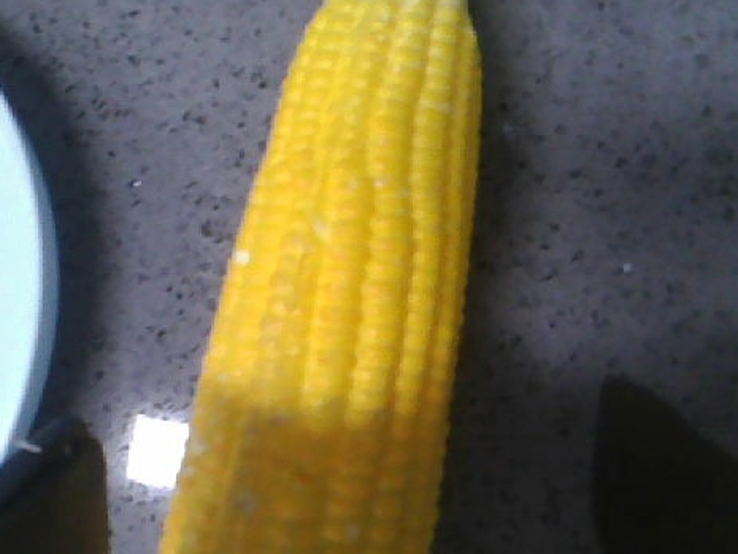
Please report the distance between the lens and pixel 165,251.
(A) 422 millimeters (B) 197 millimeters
(B) 197 millimeters

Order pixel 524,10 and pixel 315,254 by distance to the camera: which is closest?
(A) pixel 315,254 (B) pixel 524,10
(A) pixel 315,254

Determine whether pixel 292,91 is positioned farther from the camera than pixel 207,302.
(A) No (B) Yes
(A) No

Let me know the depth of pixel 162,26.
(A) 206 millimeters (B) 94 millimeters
(A) 206 millimeters

